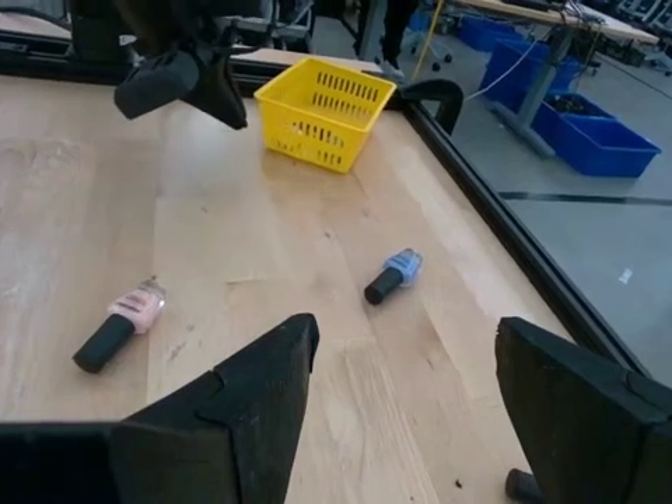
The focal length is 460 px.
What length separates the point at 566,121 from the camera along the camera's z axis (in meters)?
2.684

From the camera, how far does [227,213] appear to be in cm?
37.1

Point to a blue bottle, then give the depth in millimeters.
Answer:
[389,273], 333 millimeters

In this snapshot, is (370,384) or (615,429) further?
(370,384)

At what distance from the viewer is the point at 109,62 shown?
0.494 metres

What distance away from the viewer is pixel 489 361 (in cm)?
30.2

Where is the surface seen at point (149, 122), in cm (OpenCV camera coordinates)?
(-18.4, -12.8, 45.7)

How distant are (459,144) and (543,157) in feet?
1.819

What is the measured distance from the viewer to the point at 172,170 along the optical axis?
1.319ft

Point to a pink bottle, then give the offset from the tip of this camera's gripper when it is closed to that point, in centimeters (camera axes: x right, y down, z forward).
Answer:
[121,324], offset (-13.4, 2.0, 14.7)

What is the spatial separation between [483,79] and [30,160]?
3.378 metres

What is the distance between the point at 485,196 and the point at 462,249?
8.3cm

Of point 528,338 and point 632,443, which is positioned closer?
point 632,443

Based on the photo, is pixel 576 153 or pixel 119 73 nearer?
pixel 119 73

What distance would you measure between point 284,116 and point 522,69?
117.77 inches

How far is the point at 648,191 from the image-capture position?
2.650m

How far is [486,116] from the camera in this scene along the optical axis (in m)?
3.054

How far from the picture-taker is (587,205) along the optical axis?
2369 millimetres

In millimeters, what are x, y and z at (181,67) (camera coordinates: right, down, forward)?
(-104, -125, 311)
